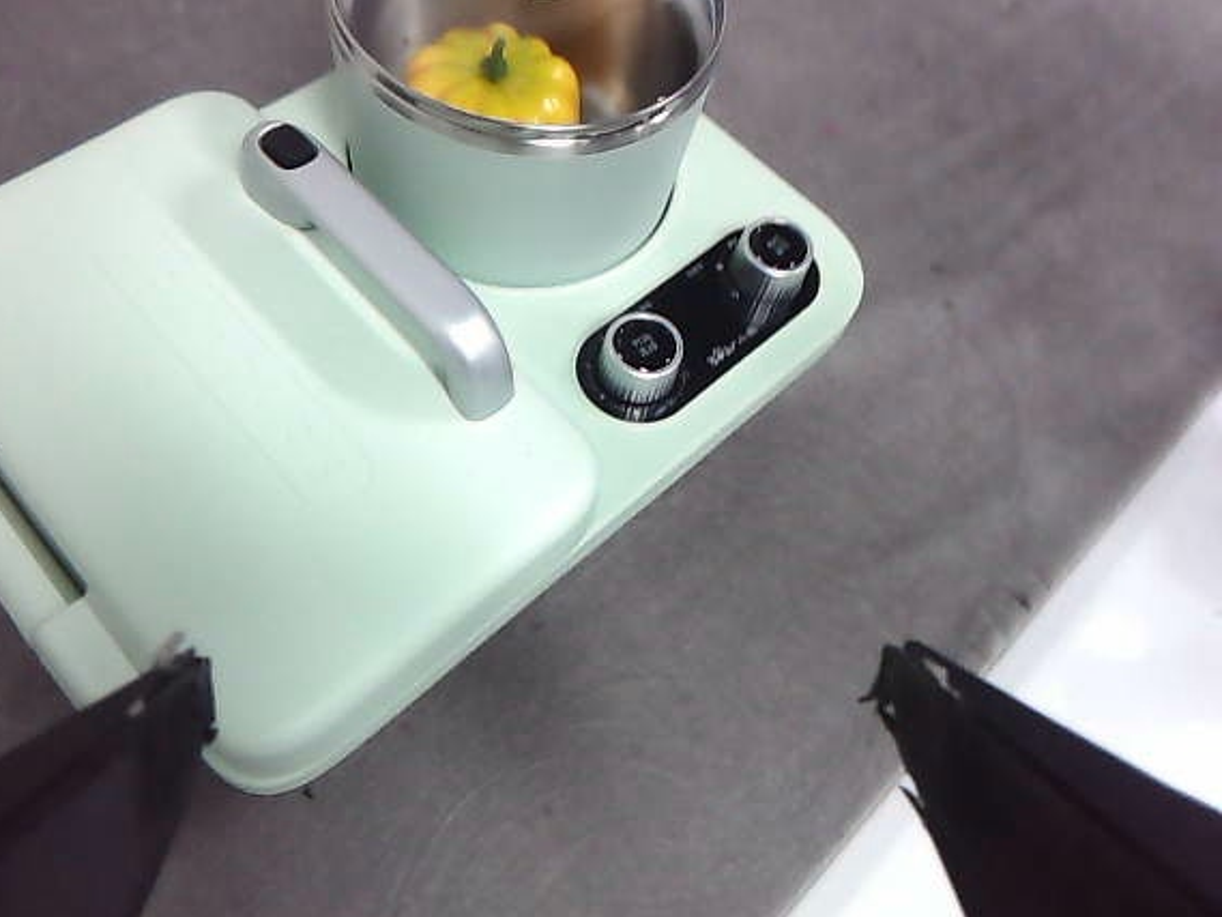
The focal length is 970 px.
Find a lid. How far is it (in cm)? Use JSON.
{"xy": [632, 13], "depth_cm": 40.1}
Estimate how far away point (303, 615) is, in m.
0.317
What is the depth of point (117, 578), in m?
0.319
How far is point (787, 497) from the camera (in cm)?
45.7
